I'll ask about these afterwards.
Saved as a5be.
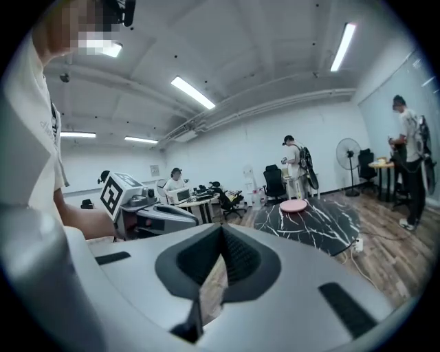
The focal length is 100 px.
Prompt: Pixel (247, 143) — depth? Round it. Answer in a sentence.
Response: From where the picture was taken, pixel (247, 143) is about 3.2 meters away.

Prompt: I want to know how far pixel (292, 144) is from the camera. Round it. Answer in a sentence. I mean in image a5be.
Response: Looking through the camera, pixel (292, 144) is about 1.9 meters away.

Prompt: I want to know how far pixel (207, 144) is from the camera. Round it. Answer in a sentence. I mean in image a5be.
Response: The camera sees pixel (207, 144) at a depth of 3.9 meters.

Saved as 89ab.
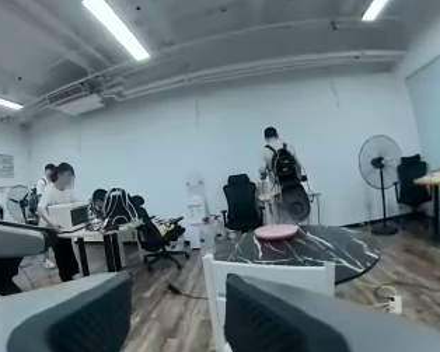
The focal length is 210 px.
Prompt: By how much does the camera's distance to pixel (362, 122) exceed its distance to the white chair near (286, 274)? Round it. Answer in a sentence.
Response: The depth of pixel (362, 122) exceeds that of the white chair near (286, 274) by 2.9 meters.

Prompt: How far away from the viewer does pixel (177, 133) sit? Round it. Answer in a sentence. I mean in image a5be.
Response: From the lens, pixel (177, 133) is about 3.6 meters away.

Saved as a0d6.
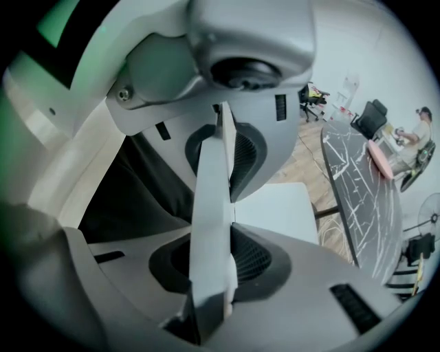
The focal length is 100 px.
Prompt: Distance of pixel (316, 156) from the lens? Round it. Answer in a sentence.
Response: Pixel (316, 156) is at a depth of 1.1 meters.

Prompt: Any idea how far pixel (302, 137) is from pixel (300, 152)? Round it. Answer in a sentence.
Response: Measured in 3D, the distance from pixel (302, 137) to pixel (300, 152) is 0.3 meters.

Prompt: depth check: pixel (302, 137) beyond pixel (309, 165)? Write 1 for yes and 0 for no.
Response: 1

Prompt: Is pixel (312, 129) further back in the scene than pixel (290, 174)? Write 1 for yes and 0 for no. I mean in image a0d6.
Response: 1

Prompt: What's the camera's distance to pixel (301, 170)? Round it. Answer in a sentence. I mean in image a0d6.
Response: The distance from the camera to pixel (301, 170) is 1.0 meters.

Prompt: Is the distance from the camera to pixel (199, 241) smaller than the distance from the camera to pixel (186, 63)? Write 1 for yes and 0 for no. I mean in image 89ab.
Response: 1

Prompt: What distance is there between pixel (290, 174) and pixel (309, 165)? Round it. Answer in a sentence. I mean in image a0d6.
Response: The distance of pixel (290, 174) from pixel (309, 165) is about 0.4 meters.

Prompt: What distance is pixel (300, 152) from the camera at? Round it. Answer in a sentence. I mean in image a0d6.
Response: Pixel (300, 152) has a depth from the camera of 1.2 meters.

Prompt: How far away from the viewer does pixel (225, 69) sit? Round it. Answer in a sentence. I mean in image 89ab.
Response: In camera coordinates, pixel (225, 69) has a depth of 3.1 meters.

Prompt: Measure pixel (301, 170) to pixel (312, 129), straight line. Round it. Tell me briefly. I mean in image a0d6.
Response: Straight-line distance, pixel (301, 170) to pixel (312, 129): 1.1 meters.

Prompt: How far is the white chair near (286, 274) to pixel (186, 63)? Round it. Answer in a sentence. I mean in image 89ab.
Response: Between the white chair near (286, 274) and pixel (186, 63), the distance is 4.0 meters.

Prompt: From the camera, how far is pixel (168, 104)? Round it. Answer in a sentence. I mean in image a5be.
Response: Looking through the camera, pixel (168, 104) is about 2.5 meters away.

